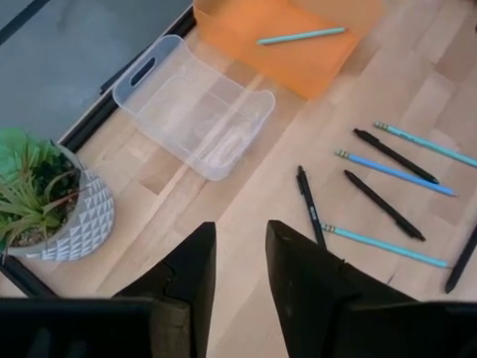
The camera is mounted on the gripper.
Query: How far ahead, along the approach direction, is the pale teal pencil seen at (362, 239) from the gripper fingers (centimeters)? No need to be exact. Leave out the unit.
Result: 30
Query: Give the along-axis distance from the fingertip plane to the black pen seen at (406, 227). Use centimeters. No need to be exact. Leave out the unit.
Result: 31
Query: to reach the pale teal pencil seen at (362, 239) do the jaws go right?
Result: yes
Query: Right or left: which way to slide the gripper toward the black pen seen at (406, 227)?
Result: right
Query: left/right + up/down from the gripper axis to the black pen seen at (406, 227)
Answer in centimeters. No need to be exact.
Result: right: 27, then down: 16
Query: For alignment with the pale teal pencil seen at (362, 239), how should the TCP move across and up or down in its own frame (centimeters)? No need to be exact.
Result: right: 20, then down: 18
